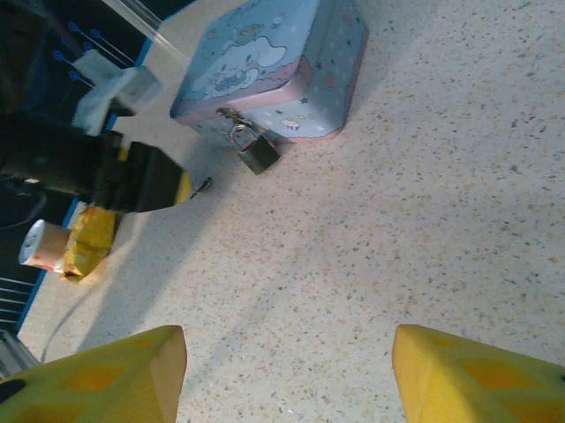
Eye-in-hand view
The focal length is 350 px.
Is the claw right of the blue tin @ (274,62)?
Yep

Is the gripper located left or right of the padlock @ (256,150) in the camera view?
right

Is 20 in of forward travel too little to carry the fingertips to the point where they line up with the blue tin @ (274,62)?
Nope

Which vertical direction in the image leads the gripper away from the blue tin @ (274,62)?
down

